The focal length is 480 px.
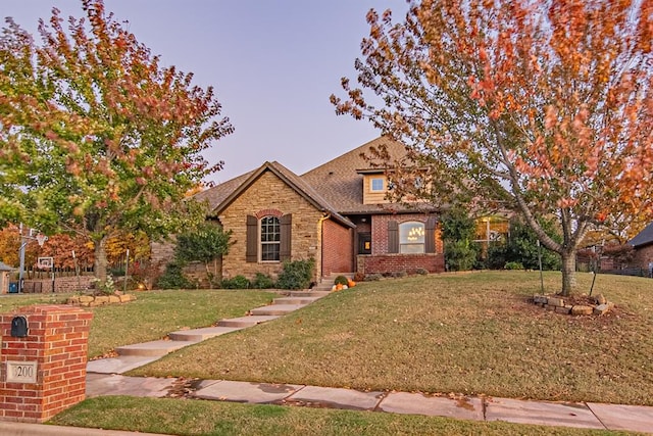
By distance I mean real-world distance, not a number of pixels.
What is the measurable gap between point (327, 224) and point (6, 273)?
21.0 m

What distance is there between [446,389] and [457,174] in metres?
4.89

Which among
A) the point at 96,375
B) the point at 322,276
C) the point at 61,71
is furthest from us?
the point at 322,276

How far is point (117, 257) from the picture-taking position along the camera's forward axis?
3117cm

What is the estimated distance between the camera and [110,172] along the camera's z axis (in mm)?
11195

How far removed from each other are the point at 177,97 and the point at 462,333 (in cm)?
950

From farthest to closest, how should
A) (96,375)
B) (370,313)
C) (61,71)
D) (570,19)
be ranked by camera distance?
(61,71) → (370,313) → (96,375) → (570,19)

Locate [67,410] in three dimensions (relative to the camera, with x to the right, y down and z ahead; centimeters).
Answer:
(-286, 213, 534)

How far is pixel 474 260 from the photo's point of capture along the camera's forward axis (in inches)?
755

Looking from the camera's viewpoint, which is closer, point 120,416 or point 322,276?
point 120,416

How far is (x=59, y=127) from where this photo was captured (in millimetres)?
10906

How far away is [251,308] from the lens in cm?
1298

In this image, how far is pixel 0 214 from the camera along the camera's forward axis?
11.0m

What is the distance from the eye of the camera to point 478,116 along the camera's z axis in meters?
9.25

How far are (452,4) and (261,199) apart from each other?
12.7 meters

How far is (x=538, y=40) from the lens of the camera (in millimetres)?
5645

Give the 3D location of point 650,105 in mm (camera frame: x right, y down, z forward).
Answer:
(2735, -948, 4078)

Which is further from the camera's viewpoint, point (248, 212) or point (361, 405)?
point (248, 212)

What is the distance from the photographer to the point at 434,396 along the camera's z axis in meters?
6.06

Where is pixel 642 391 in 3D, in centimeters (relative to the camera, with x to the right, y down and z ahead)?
(395, 217, 604)

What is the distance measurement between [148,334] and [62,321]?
15.7 ft

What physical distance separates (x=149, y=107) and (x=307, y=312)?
6.39m

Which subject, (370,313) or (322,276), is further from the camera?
(322,276)
